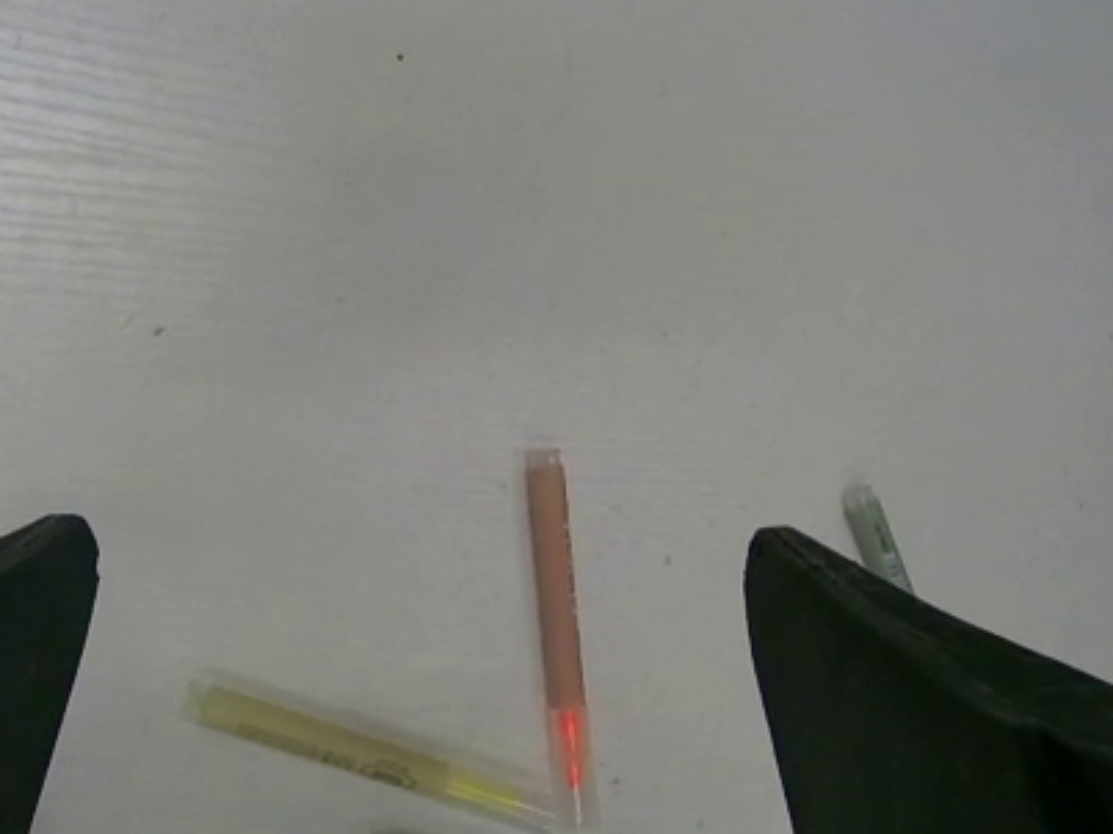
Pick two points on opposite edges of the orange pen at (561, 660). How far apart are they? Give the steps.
Real span ≈ 12.1 cm
Opposite edges: (541, 450), (578, 827)
Apparent span = √((578 - 541)² + (827 - 450)²) = 379 px
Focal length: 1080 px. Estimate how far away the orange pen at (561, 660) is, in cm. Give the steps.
Distance from the camera = focal length × real span / apparent span = 1080 × 12.1 / 379 = 34.5 cm
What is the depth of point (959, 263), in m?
0.397
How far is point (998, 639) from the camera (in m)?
0.099
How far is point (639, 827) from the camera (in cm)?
35.0
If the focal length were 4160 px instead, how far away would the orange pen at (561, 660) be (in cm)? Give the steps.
Distance from the camera = focal length × real span / apparent span = 4160 × 12.1 / 379 = 132.8 cm
